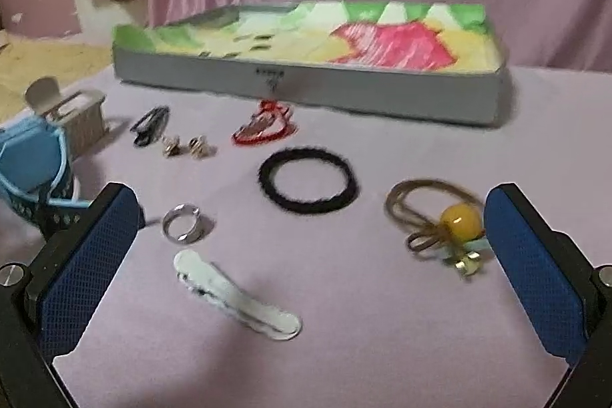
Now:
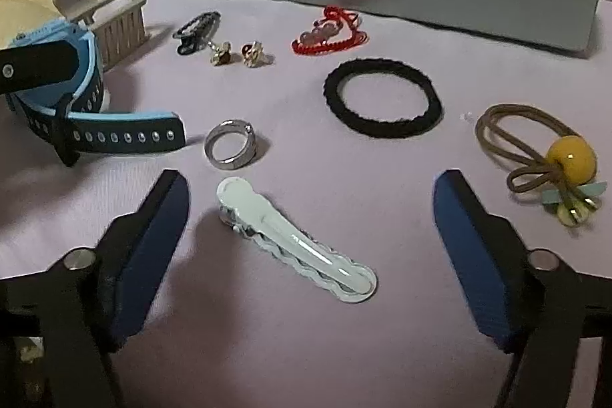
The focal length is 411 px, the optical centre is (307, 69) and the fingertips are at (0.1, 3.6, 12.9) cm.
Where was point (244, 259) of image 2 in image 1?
[196, 311]
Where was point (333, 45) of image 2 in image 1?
[267, 136]
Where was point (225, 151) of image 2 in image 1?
[178, 230]
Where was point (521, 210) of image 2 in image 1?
[420, 265]
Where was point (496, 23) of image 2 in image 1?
[412, 107]
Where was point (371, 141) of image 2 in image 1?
[297, 217]
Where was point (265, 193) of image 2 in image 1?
[211, 261]
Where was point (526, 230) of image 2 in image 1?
[421, 280]
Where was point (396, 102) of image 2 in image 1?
[318, 184]
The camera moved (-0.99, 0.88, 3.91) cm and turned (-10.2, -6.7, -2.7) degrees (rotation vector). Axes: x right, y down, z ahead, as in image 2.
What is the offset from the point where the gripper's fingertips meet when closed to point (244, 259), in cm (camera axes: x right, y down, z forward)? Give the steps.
In image 1: (196, 311)
Lens distortion: too large to triangulate
Estimated depth ≈ 11.2 cm
Right of the camera ≈ -1.9 cm
Down from the camera ≈ 5.6 cm
Offset = (right, down, depth) - fingertips = (-1.9, 5.6, 11.2) - (0.1, 3.6, 12.9) = (-2.0, 2.0, -1.7) cm
Is that point where the fingertips would close? maybe
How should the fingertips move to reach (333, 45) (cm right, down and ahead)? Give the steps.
In image 1: (267, 136)
Lens distortion: small
With the camera's turn undone = (267, 136) rotated by (10.2, 6.7, 2.7) degrees = (314, 61)
Parallax in x = 314 - 333 = -19 px
Pixels from centre = 314 - 307 = 7 px
Depth = (focal length · move right - pixels from centre · move ahead) / parallax = (411 · (-0.99) - 7 · 3.91) / (-19) = (-406.89 - 27.37) / (-19) = -434.26 / (-19) = 22.9 cm
Right of the camera = (x - centre x) · depth / focal length = (333 - 307) · 22.9 / 411 = 1.4 cm
Down from the camera = (y - centre y) · depth / focal length = (45 - 69) · 22.9 / 411 = -1.3 cm
Offset = (right, down, depth) - fingertips = (1.4, -1.3, 22.9) - (0.1, 3.6, 12.9) = (1.3, -4.9, 10.0) cm
Is that point where the fingertips would close? no
